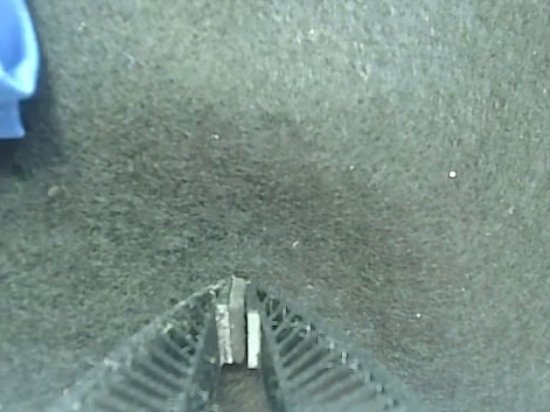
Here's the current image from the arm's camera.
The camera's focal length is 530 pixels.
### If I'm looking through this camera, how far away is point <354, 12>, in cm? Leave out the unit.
13.6

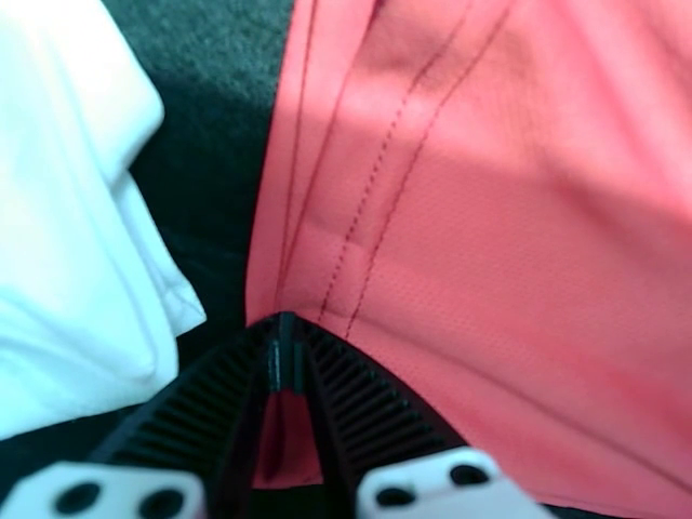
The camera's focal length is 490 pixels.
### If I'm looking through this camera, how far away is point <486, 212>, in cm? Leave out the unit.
12.8

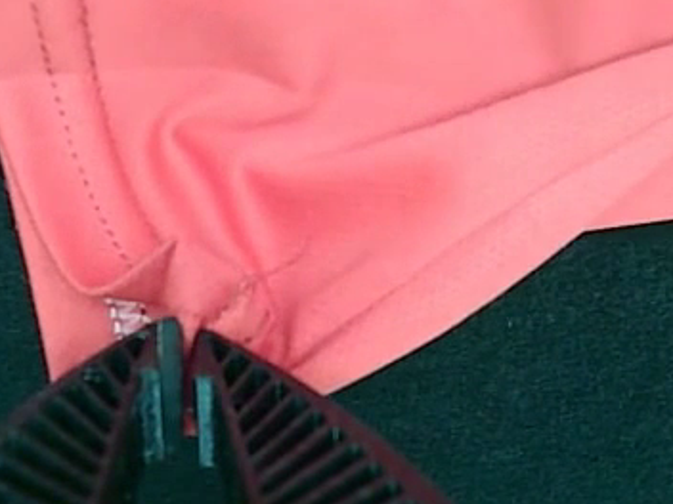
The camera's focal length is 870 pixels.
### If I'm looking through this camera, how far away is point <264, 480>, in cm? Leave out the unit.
10.1

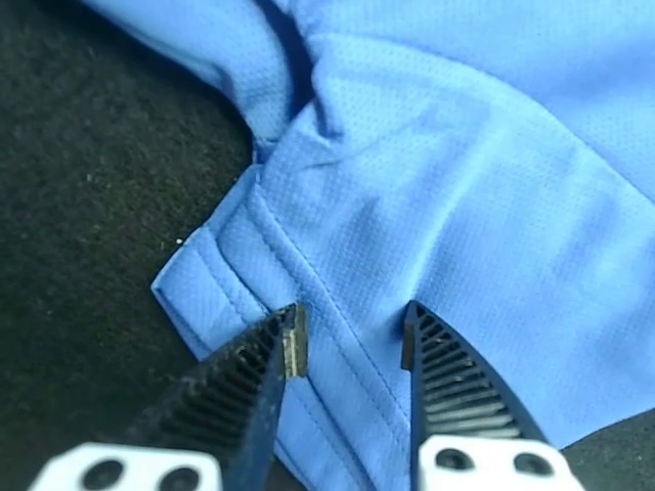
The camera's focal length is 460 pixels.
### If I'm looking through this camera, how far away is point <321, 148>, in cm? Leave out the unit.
11.1

